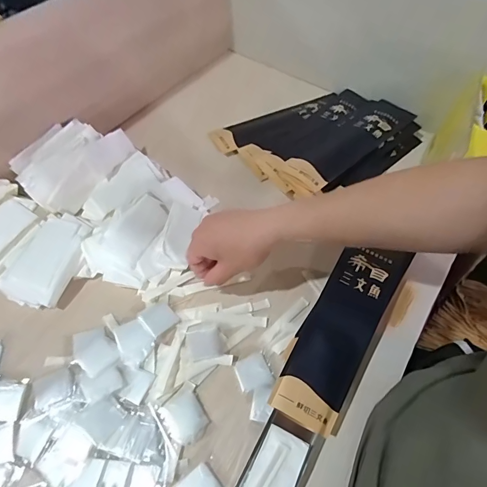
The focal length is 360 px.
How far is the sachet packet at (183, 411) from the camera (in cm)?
40.3
